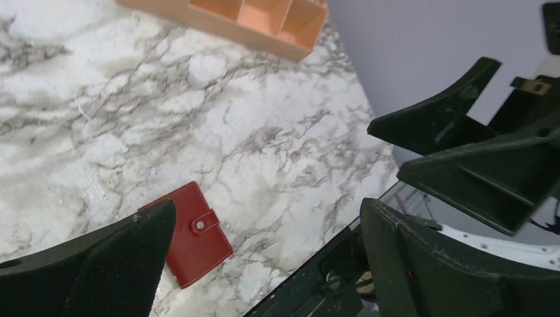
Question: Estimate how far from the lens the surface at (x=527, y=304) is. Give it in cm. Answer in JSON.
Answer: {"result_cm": 5.0}

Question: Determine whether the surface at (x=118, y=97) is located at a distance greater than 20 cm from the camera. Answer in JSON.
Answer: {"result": true}

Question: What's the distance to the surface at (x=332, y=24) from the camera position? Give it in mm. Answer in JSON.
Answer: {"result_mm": 732}

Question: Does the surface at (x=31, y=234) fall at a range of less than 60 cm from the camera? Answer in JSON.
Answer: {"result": true}

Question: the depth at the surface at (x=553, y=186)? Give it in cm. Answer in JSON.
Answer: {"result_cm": 18.3}

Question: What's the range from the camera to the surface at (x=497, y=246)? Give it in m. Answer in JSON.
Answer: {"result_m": 0.444}

